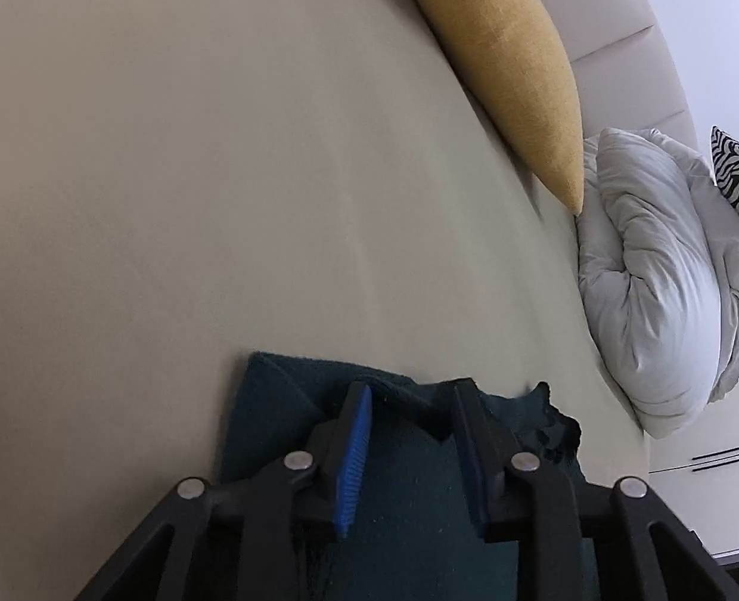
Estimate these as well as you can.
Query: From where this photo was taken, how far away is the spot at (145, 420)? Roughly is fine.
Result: 9 centimetres
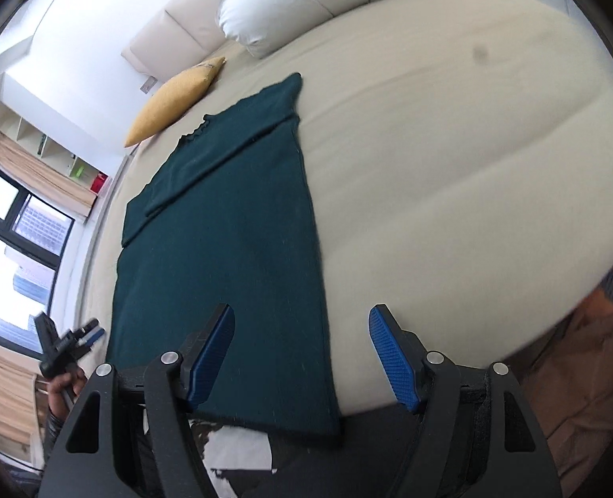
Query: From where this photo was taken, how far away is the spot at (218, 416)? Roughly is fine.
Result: 18 centimetres
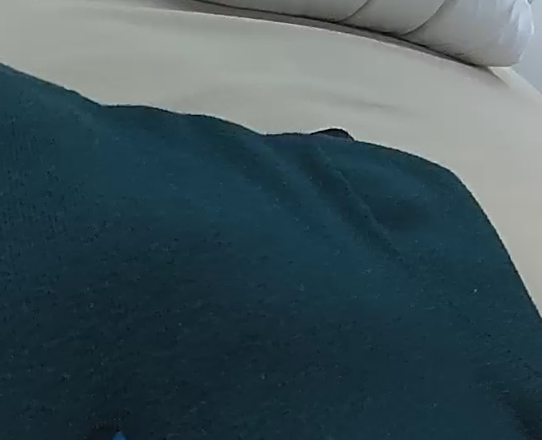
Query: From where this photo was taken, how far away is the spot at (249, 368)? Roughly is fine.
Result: 13 centimetres
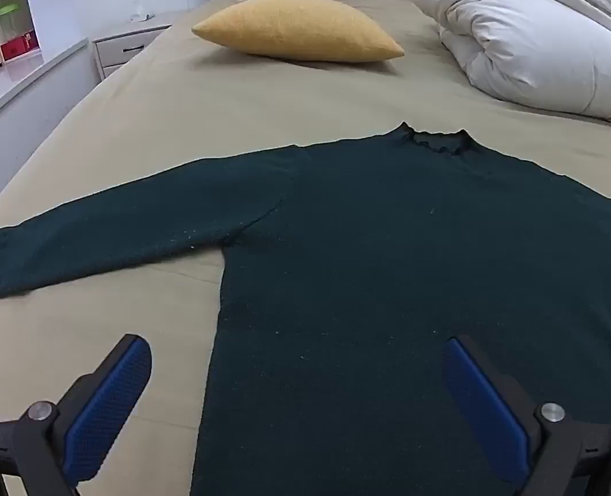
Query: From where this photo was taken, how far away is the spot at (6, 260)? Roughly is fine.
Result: 28 centimetres
